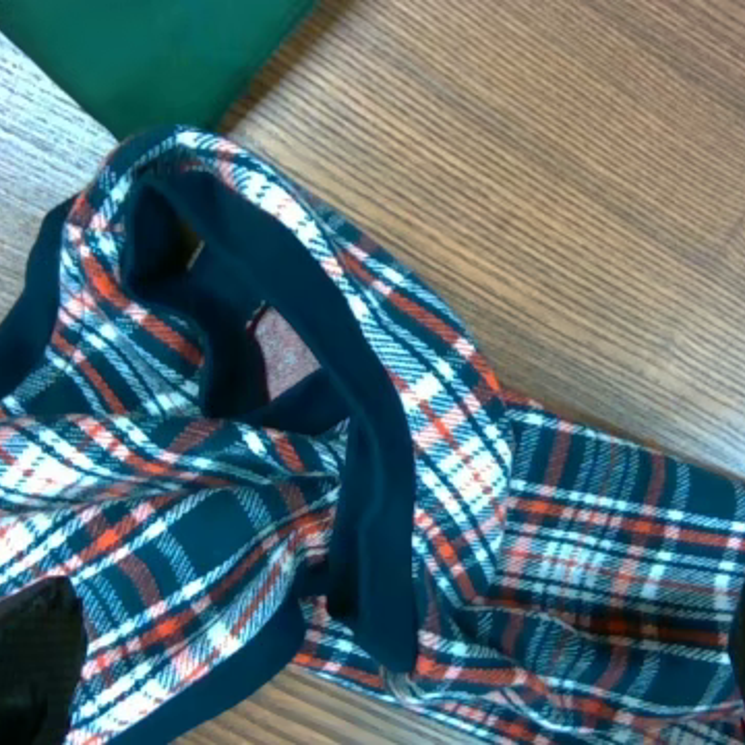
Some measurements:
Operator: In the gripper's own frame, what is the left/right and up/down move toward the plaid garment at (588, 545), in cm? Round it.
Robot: 6 cm to the right, then 9 cm down
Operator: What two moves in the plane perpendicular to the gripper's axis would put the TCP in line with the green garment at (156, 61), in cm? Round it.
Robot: 7 cm to the left, then 7 cm up
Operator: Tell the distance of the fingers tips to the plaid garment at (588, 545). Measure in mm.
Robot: 157 mm
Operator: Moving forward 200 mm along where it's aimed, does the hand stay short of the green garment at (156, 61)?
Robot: nope
